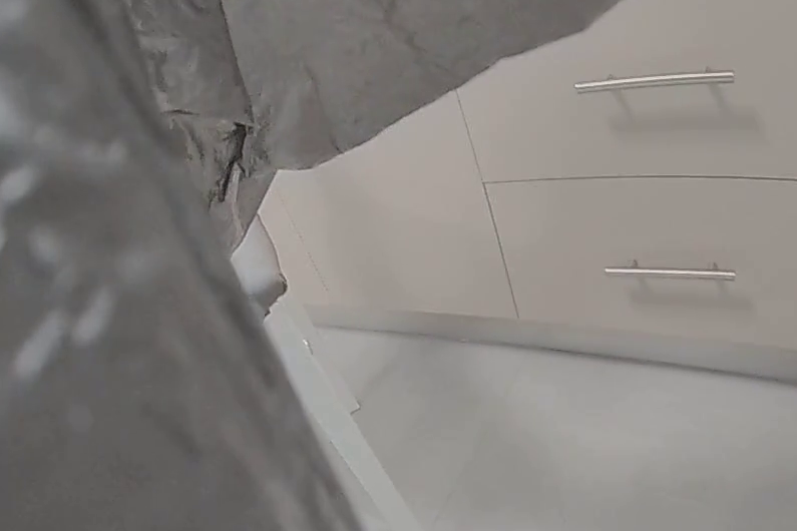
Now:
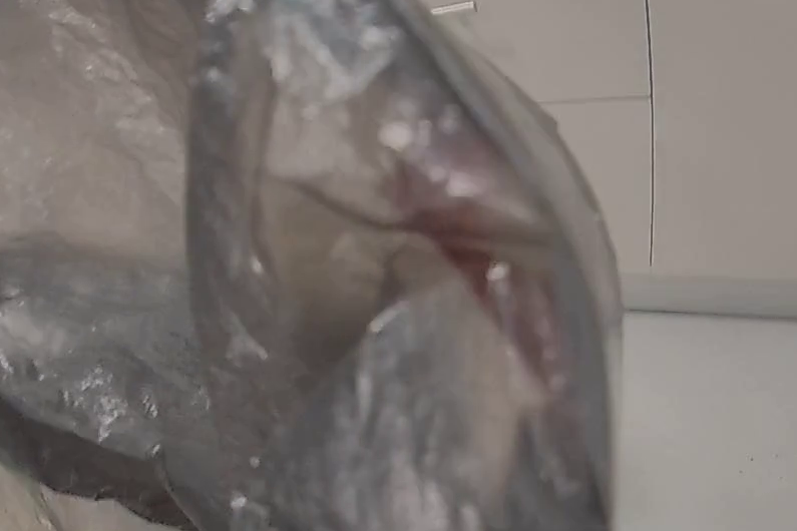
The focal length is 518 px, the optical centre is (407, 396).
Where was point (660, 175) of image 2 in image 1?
out of view
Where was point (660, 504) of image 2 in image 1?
out of view
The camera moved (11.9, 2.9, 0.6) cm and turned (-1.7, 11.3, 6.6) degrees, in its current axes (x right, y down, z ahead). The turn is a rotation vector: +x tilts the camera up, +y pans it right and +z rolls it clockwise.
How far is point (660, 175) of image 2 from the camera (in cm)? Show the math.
Match in image 1: out of view, so can't triangulate
Estimated depth ≈ 49.4 cm
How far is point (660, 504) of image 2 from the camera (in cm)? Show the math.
Match in image 1: out of view, so can't triangulate
Estimated depth ≈ 52.6 cm
